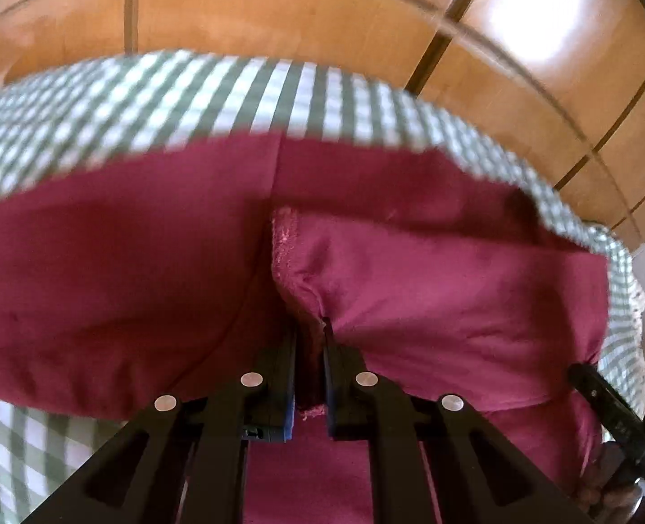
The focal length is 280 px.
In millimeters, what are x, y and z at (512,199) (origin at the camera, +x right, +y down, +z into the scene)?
(202, -65, 239)

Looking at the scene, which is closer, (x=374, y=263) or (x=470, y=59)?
(x=374, y=263)

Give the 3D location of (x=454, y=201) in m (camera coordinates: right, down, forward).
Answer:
(0.104, -0.047, 0.198)

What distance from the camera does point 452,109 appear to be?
12.01 inches

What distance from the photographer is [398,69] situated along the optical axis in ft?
0.887

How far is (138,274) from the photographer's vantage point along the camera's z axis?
0.402 feet

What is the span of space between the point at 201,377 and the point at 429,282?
0.431 feet

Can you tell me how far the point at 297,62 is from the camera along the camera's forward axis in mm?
239

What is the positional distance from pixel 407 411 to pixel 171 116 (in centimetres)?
23.4

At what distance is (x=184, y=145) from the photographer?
15.7 cm

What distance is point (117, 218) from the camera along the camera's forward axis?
0.130m

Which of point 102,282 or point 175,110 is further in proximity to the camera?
point 175,110

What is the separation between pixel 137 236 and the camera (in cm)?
13.0

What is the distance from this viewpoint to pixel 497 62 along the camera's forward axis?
23.7cm

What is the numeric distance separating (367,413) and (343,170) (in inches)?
6.26

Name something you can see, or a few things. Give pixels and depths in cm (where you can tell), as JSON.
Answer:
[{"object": "green-and-white checked bedcover", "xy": [174, 97]}, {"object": "sleeve cuff", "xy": [291, 250]}, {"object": "dark red sweatshirt", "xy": [106, 273], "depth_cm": 11.7}]

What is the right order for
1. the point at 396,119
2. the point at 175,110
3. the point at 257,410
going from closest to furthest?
the point at 257,410, the point at 175,110, the point at 396,119

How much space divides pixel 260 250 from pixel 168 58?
0.264 m
